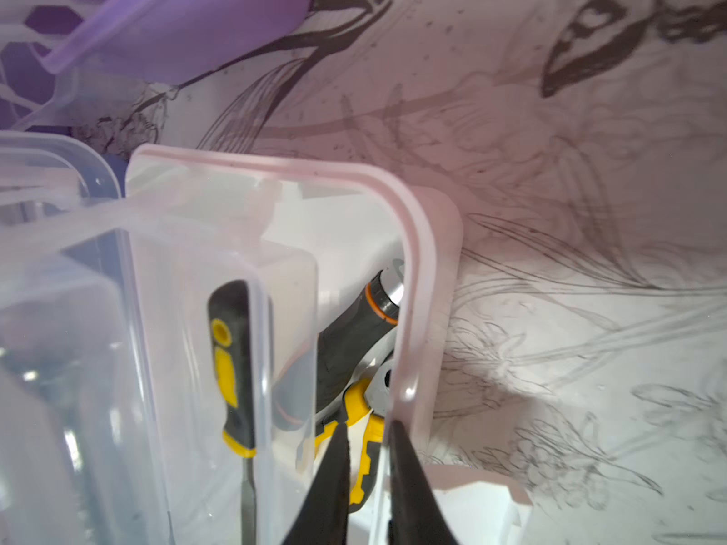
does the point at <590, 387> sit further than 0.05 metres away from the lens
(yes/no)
yes
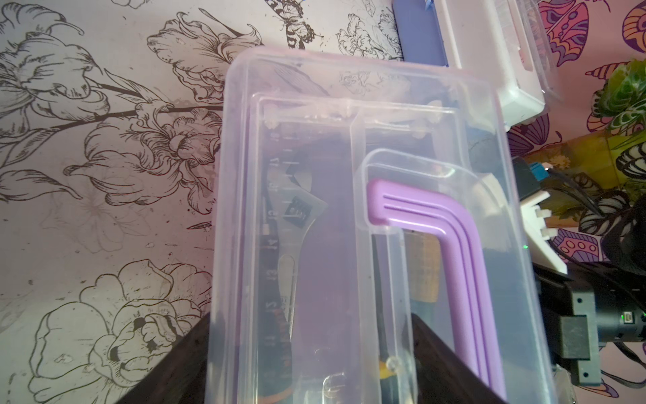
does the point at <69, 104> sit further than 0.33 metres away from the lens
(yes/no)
no
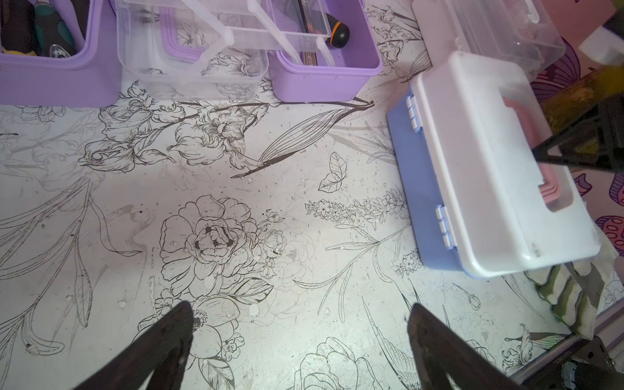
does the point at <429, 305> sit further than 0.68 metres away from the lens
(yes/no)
no
